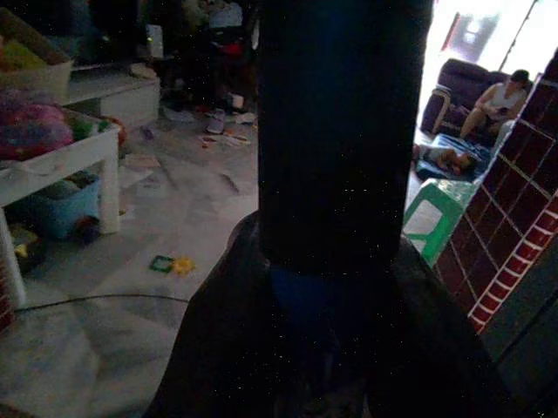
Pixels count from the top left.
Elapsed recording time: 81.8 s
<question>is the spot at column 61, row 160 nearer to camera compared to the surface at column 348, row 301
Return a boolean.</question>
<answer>false</answer>
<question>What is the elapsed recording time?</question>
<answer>81.8 s</answer>
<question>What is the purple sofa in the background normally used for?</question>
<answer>It is normally used for sitting or lounging on.</answer>
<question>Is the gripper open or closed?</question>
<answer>It's too dark to tell.</answer>
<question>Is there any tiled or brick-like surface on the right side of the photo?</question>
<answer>Yes, there is.</answer>
